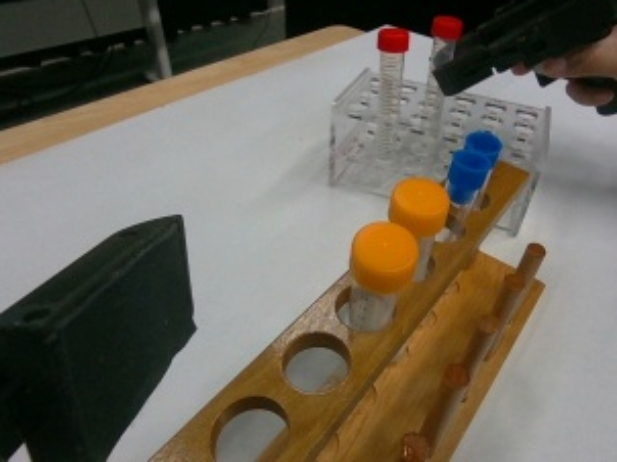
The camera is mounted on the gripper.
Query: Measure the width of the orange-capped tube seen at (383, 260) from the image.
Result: The orange-capped tube seen at (383, 260): about 0.7 in.
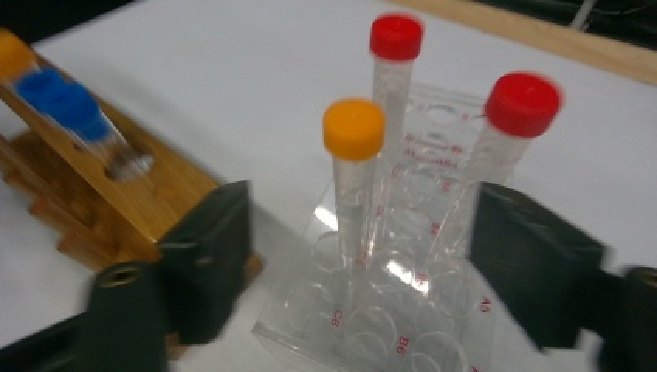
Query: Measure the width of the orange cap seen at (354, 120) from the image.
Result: The orange cap seen at (354, 120): about 0.7 in.
